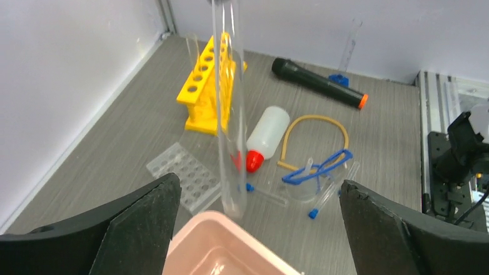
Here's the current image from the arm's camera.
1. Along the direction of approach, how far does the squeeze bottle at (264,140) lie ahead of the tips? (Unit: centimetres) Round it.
Roughly 27 centimetres
